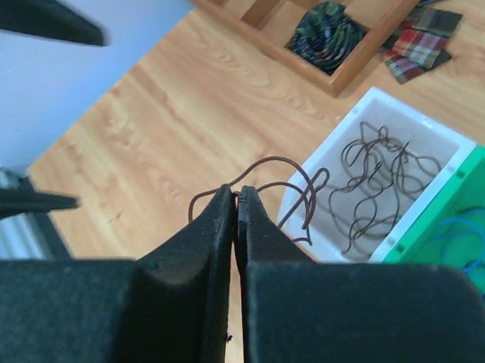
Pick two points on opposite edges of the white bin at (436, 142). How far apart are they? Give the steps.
Physical span ≈ 11.9 cm
Opposite edges: (323, 142), (417, 218)
Apparent span = √((417 − 323)² + (218 − 142)²) = 121 px
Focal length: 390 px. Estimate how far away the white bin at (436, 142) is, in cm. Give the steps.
Depth = focal length × physical span / apparent span = 390 × 11.9 / 121 = 38.4 cm
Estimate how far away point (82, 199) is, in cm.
59.3
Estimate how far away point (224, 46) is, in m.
0.63
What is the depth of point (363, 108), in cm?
41.6
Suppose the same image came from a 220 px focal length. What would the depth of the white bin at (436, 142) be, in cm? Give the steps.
Depth = focal length × physical span / apparent span = 220 × 11.9 / 121 = 21.6 cm
